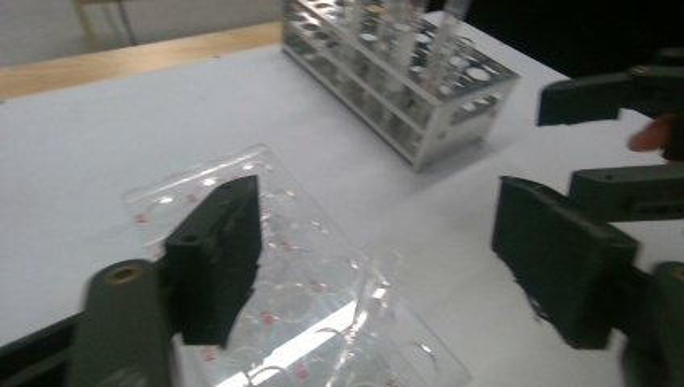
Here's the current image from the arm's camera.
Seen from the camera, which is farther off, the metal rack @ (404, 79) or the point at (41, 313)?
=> The metal rack @ (404, 79)
